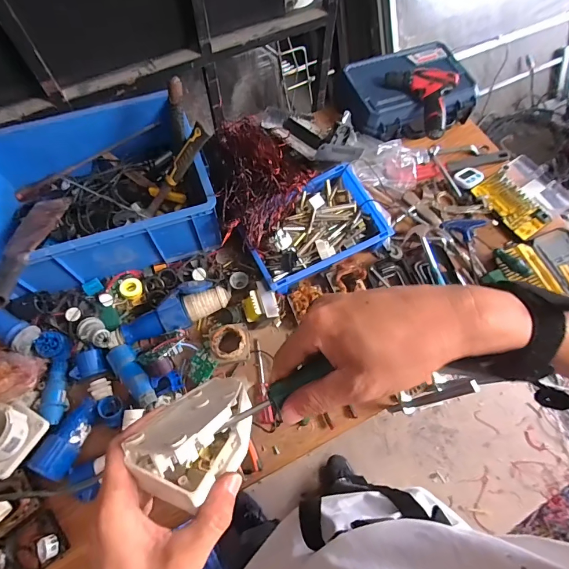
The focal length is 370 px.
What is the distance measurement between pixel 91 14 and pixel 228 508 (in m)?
0.99

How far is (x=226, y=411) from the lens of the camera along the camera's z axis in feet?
0.85

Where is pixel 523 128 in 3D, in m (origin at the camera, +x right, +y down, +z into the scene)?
(1.507, -0.985, 2.347)

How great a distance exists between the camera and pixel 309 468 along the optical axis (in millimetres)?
1346

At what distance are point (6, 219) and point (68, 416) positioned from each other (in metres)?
0.49

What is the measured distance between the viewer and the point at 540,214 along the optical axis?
0.98m

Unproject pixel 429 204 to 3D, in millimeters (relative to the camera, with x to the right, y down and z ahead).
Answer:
(383, -211, 986)

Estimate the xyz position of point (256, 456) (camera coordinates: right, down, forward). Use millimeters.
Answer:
(-55, 336, 725)

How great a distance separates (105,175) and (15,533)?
29.59 inches

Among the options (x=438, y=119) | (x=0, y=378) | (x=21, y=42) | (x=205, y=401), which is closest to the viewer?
(x=205, y=401)

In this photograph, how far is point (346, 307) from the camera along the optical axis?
0.743ft

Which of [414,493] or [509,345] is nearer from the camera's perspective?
[509,345]

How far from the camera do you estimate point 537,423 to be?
1.48m

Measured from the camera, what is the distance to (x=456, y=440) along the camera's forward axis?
1.43 metres

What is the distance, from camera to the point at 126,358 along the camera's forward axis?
0.76 meters

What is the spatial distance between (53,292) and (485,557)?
0.89 meters

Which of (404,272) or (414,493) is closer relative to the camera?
(414,493)

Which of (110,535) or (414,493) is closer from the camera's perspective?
(110,535)

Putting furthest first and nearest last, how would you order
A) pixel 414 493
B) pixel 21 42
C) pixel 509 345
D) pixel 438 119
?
pixel 438 119
pixel 21 42
pixel 414 493
pixel 509 345

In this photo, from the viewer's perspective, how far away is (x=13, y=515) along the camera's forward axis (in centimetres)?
64.9

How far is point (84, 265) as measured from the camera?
0.82 metres

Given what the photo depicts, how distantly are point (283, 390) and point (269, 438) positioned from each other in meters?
0.57

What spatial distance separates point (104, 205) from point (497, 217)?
0.99 meters
